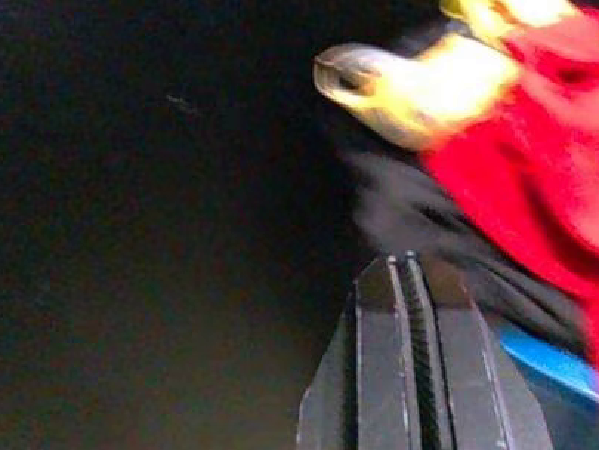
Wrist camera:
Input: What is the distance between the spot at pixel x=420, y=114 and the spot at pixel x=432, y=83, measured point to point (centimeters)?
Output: 2.1 centimeters
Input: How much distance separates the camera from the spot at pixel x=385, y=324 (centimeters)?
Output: 8.4 centimeters
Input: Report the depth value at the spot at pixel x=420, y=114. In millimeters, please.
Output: 283 millimeters
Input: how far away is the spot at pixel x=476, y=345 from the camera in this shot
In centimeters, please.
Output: 8.0 centimeters
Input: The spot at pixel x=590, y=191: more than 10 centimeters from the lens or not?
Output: yes
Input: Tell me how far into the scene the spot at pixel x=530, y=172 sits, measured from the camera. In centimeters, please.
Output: 25.3 centimeters
